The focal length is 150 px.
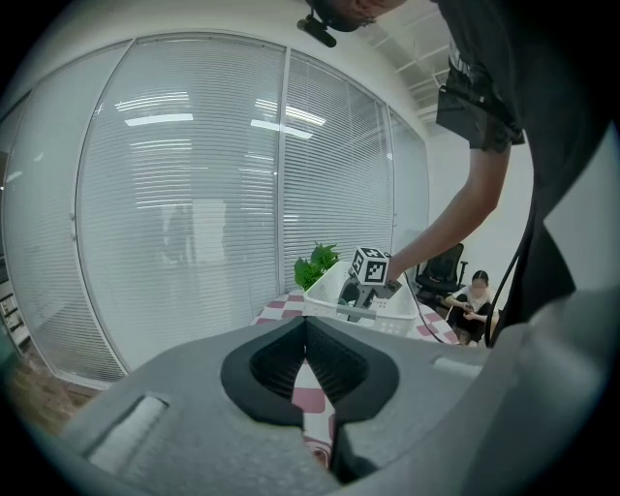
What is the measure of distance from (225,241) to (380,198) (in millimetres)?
1200

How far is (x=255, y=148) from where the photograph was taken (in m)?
0.639

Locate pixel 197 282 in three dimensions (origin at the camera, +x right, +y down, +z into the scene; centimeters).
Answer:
(-53.3, 18.2, 60.5)

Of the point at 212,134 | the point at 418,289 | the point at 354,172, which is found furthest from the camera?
the point at 418,289

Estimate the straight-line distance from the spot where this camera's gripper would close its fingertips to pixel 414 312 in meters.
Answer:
0.273

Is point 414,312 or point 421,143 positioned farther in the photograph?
point 421,143

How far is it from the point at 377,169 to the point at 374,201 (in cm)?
28.7

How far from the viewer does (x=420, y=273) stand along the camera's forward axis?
1.780 meters

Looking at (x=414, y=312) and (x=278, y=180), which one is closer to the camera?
(x=414, y=312)

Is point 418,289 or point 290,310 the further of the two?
point 418,289

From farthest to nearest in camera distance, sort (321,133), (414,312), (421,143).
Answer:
(421,143)
(321,133)
(414,312)

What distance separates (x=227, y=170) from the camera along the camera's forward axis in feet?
1.961

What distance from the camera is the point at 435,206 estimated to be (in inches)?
69.18

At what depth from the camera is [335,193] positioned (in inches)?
35.92

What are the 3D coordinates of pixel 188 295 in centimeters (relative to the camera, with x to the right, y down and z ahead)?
(-58.6, 25.2, 58.9)

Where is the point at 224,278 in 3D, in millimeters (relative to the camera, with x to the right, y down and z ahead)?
(-413, 168, 670)

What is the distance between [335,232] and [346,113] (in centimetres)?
92.5

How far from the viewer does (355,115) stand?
2.974 feet

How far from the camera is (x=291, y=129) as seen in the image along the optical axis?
704 millimetres

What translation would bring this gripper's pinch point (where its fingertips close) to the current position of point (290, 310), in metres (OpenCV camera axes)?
(-0.083, 0.246, 0.525)

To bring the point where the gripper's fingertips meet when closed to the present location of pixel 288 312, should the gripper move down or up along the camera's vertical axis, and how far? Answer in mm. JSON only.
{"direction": "down", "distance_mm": 248}

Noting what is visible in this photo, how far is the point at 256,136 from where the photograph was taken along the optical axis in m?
0.627

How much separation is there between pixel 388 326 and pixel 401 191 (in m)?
1.518

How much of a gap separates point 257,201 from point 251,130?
1.243 ft

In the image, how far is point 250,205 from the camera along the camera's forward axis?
681 mm

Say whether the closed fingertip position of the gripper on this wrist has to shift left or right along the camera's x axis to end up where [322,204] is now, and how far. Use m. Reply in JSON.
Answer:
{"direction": "right", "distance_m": 0.087}

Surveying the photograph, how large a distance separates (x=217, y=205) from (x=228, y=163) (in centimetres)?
21.1
